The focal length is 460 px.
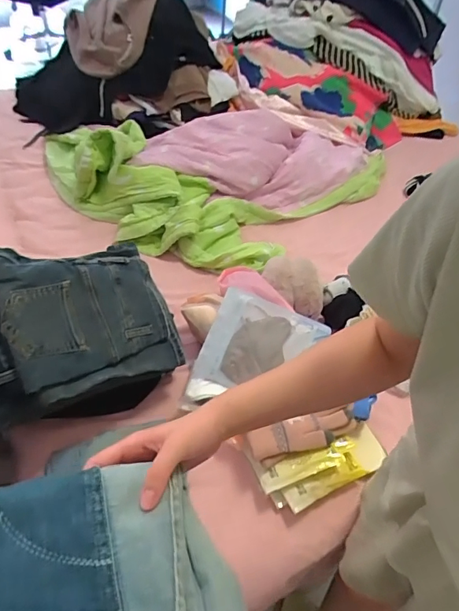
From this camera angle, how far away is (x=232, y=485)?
30.37 inches

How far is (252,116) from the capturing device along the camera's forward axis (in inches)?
50.94

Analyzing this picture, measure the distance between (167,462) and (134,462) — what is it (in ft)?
0.114

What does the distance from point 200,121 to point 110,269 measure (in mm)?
647

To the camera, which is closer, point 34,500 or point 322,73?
point 34,500

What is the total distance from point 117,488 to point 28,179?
1142 millimetres

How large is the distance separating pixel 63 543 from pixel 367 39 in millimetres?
1639

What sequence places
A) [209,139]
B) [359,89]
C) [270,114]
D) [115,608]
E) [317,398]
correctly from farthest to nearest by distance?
1. [359,89]
2. [270,114]
3. [209,139]
4. [317,398]
5. [115,608]

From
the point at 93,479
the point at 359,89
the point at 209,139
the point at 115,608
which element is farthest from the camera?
the point at 359,89

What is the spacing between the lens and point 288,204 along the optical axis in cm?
125.7

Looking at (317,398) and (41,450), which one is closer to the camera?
(317,398)

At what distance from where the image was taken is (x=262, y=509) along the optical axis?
75.4 centimetres

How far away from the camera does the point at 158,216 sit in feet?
3.674

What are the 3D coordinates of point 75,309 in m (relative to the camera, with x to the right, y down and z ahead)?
(-0.243, 0.006, 0.721)

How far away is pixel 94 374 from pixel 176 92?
97.6cm

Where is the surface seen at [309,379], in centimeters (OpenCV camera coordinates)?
(7.8, 7.2, 44.3)

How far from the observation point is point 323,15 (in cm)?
142.8

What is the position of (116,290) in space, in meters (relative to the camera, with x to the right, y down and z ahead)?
(-0.190, -0.026, 0.768)

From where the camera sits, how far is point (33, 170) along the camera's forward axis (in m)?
1.310

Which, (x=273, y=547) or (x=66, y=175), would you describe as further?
(x=66, y=175)

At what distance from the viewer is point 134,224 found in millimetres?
1111

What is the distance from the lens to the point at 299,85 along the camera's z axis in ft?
4.753

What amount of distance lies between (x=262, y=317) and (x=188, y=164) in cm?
52.7
